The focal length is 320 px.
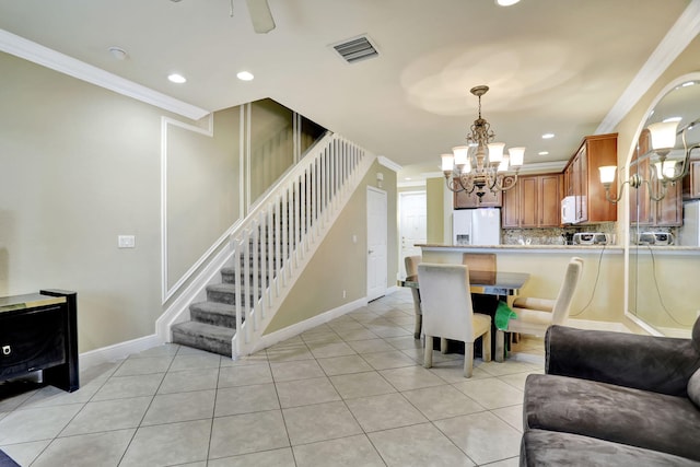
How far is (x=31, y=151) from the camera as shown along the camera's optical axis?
254 cm

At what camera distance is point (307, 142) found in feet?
19.4

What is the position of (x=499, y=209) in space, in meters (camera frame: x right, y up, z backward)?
(3.14, 0.51, -6.75)

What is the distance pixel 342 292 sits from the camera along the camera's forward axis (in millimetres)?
4945

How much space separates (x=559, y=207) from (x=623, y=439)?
6074 mm

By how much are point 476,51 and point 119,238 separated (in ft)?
11.8

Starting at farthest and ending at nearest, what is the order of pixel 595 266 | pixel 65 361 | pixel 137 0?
1. pixel 595 266
2. pixel 65 361
3. pixel 137 0

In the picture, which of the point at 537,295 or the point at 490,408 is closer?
the point at 490,408

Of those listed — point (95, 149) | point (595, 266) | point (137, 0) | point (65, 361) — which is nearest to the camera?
point (137, 0)

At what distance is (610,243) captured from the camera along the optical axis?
447 centimetres

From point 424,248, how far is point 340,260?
1325 mm

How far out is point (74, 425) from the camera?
1.99m

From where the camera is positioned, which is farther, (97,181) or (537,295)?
(537,295)

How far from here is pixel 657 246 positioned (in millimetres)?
2928

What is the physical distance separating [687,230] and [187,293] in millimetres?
4676

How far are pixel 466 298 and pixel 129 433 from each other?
2488mm

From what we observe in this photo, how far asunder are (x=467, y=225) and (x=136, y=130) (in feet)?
19.7

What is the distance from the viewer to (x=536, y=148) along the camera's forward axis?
5395mm

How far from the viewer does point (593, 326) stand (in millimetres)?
4043

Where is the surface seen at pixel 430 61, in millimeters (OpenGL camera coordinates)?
(676, 1445, -2701)

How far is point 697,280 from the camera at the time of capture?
91.0 inches

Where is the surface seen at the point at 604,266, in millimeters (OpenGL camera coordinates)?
(3155, -407, -3982)

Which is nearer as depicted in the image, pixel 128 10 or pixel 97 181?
pixel 128 10
